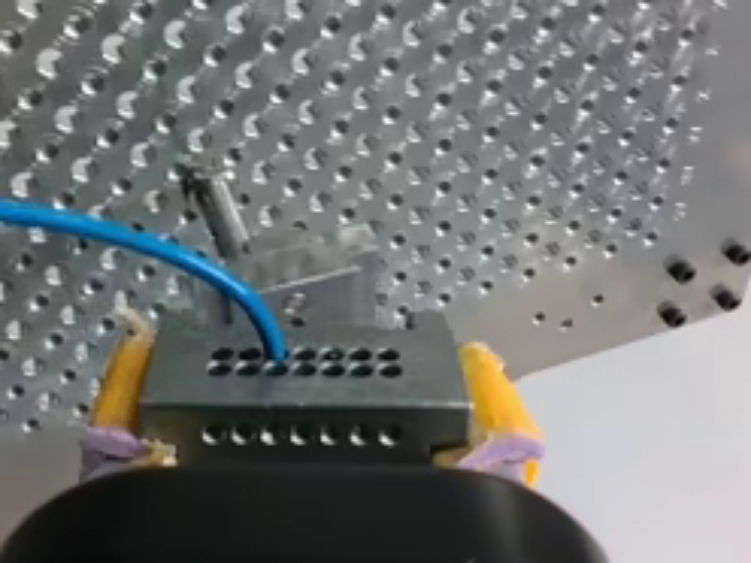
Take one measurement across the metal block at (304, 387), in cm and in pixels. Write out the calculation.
Real span ~ 3.9 cm
Endpoints: (146, 387), (461, 387)
Span in the image = 461 - 146 = 315 px
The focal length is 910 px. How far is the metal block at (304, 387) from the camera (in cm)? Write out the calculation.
Distance = focal length * real span / span in the image = 910 * 3.9 / 315 = 11.3 cm
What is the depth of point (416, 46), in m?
0.316
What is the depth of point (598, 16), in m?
0.333
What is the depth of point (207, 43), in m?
0.293
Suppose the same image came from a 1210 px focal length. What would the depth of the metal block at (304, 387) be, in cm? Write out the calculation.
Distance = focal length * real span / span in the image = 1210 * 3.9 / 315 = 15.0 cm
